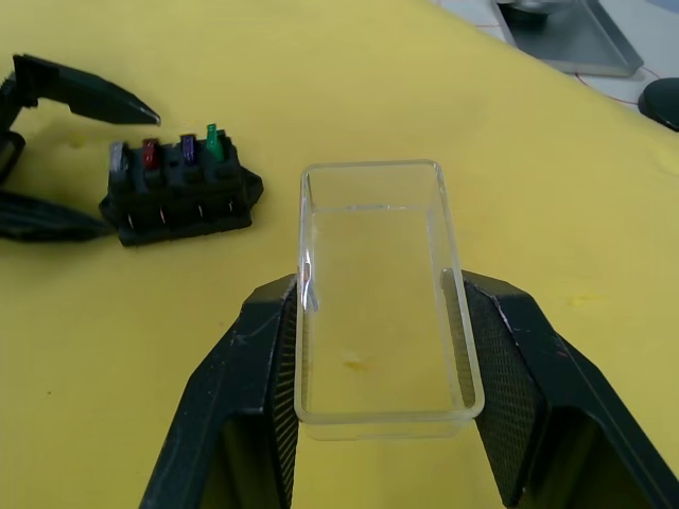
Is it the spot at pixel [234, 333] or the spot at pixel [80, 116] that's closer to the camera?
The spot at pixel [234, 333]
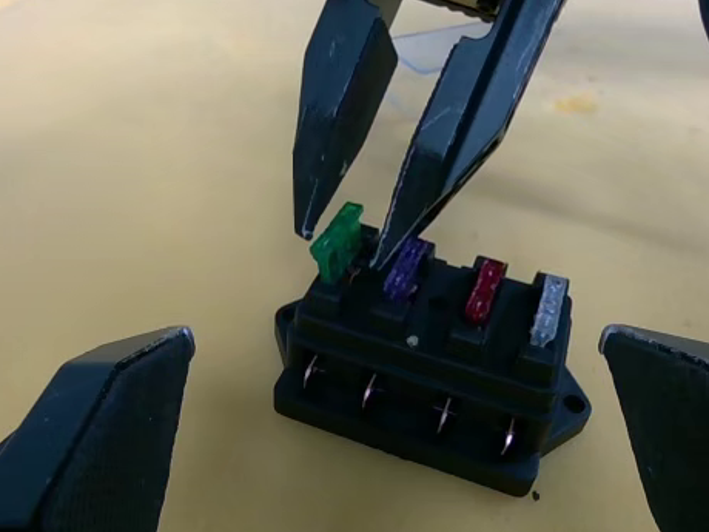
Is it the spot at pixel [640, 458] or the spot at pixel [477, 119] that's closer to the camera?
The spot at pixel [640, 458]
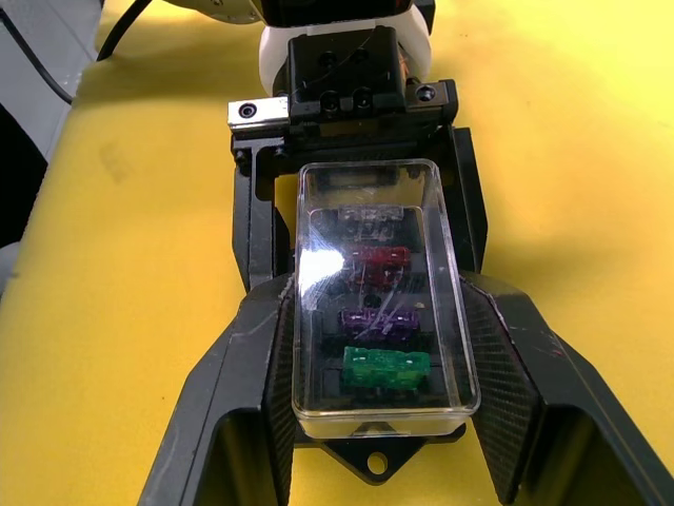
Is it the spot at pixel [221, 299] or the spot at pixel [305, 225] that's closer to the camera?
The spot at pixel [305, 225]
